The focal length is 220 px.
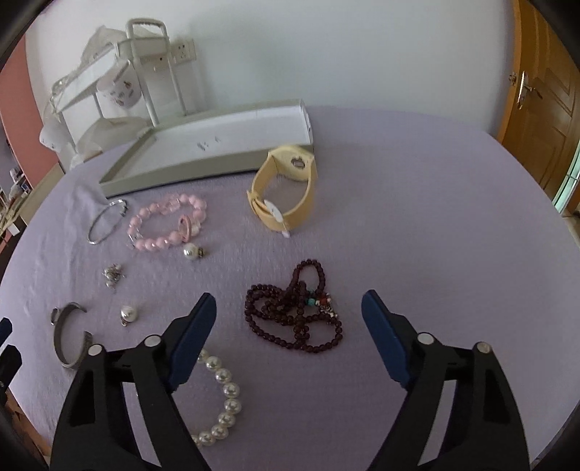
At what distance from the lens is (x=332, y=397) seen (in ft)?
0.315

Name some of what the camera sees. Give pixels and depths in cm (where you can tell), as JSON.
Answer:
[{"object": "cuff", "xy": [67, 334]}, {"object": "dark beads", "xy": [295, 311], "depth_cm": 13.0}]

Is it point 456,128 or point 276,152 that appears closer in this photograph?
point 276,152

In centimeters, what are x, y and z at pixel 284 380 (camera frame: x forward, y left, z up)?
(10.5, 0.3, -8.1)

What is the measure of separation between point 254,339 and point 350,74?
0.790 meters

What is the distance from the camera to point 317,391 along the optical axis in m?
0.100

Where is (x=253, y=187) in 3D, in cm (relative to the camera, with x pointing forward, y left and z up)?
(18.0, 3.0, 4.0)

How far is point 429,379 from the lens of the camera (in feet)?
0.161

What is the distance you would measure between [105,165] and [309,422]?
534 millimetres

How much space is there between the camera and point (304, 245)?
0.539 feet

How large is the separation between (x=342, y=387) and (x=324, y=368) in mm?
15

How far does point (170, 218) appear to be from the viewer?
19.5 centimetres

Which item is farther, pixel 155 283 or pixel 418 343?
pixel 155 283

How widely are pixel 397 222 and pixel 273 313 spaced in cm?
12.3

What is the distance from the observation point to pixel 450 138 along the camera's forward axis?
0.926ft

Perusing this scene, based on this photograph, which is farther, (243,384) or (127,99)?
(127,99)

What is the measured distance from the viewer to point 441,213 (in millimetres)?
175

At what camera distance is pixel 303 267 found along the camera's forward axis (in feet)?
0.498
